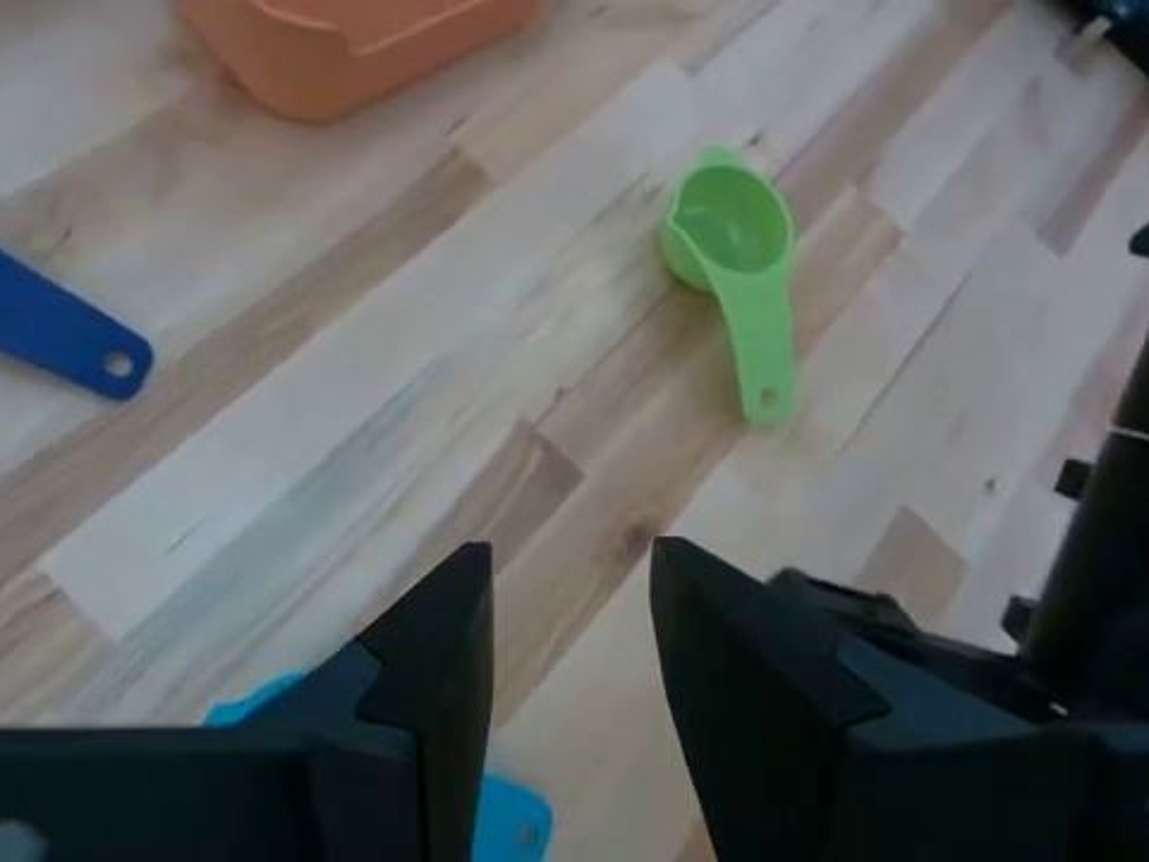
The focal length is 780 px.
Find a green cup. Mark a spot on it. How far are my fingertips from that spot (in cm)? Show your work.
Where the fingertips would meet: pixel (571, 575), depth ≈ 11.0 cm
Green cup: pixel (728, 228), depth ≈ 42.0 cm
Ahead = object depth − fingertip depth = 42.0 − 11.0 = 31.0 cm
Right of the fingertips ≈ 11.4 cm
Down from the fingertips ≈ -13.3 cm
Total distance = √(ahead² + right² + down²) = √(31.0² + 11.4² + (-13.3)²) = 35.6 cm
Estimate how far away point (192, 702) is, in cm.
28.5
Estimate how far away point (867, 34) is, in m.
0.527
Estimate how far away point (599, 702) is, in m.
0.330
